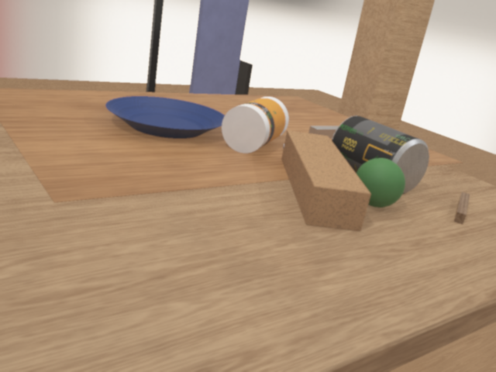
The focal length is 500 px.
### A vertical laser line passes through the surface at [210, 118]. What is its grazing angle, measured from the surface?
56°.

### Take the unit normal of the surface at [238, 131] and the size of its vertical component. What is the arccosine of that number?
90°.

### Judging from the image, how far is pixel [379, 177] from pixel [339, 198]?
3.2 in.

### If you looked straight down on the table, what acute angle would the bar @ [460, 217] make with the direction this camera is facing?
22°.

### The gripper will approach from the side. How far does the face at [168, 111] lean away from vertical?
64°.

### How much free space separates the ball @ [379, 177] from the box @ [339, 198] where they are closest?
0.4 in.

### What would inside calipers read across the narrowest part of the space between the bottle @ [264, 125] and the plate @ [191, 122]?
0.3 in.

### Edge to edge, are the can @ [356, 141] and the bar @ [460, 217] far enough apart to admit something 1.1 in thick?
Yep.

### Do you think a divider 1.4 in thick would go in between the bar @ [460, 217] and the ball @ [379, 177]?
Yep.

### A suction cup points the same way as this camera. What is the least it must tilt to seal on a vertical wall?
21°.

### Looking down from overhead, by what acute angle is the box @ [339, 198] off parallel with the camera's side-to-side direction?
87°.

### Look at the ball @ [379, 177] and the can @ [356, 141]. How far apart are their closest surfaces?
0.2 in.

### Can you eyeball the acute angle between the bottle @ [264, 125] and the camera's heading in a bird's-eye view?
19°.

